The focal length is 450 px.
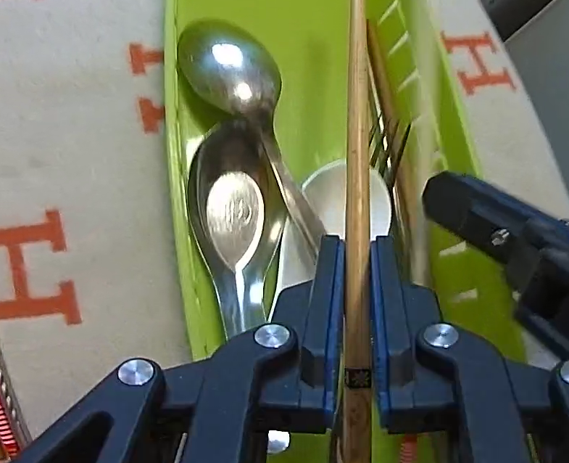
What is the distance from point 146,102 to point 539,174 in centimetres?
21.9

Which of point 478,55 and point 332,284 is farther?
point 478,55

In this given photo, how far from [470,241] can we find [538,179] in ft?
0.451

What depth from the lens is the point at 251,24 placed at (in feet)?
0.657

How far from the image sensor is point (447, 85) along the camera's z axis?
16.8 cm

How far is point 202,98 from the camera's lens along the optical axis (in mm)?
173

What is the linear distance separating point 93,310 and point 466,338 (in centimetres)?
13.5

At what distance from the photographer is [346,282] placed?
0.374 feet

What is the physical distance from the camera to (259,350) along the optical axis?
0.278 feet

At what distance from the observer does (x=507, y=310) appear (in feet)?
0.501

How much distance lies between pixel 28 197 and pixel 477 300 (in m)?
0.185

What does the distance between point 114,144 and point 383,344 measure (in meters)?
0.139

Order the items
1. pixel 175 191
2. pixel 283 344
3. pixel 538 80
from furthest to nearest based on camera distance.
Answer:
pixel 538 80, pixel 175 191, pixel 283 344

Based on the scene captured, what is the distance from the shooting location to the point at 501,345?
157 millimetres

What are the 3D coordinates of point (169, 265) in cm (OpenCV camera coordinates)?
(-4.5, 1.5, 17.3)

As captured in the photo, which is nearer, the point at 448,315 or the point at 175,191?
the point at 175,191

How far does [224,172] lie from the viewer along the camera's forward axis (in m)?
0.173

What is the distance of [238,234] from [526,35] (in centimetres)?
61.4

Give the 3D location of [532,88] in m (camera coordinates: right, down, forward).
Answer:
(0.376, -0.207, 0.576)

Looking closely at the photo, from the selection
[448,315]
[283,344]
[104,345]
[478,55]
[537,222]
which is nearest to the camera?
[283,344]

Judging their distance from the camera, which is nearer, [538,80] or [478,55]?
[478,55]

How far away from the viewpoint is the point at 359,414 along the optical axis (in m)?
0.102

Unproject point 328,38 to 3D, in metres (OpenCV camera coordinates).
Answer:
(0.021, -0.097, 0.210)
